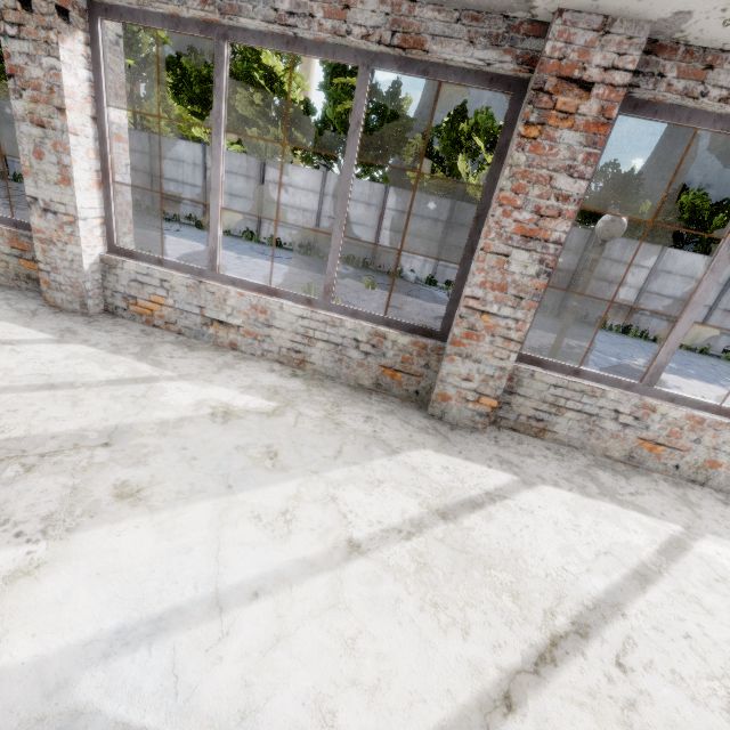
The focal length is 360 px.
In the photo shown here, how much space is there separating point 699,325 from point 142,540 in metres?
21.3

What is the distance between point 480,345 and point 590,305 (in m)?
16.3

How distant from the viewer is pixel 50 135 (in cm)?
344

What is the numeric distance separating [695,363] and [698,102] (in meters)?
15.2

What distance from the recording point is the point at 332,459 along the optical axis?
2807mm

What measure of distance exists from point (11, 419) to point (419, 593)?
9.50ft

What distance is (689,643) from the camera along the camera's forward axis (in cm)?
203

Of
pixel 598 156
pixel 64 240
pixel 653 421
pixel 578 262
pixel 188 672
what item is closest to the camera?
pixel 188 672

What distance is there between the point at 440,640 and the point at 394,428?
1768mm

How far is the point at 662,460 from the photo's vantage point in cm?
355

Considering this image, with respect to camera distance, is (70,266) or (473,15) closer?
(473,15)

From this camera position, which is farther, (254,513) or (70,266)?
(70,266)

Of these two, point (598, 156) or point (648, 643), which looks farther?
point (598, 156)

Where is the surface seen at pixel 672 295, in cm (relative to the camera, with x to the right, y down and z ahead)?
(1328, -298, 1577)

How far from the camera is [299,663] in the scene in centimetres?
157

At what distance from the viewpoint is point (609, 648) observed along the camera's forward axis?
1.91 metres

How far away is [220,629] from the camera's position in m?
1.63

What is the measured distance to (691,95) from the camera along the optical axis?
8.37ft

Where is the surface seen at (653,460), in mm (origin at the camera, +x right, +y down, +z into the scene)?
(2814, 931, 3566)

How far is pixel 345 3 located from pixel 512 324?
2818mm

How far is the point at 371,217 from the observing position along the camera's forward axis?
17.2 metres

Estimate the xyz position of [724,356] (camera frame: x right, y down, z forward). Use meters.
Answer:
(15.25, -0.36, 15.47)

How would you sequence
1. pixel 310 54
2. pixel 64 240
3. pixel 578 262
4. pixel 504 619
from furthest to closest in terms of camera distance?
pixel 578 262
pixel 64 240
pixel 310 54
pixel 504 619
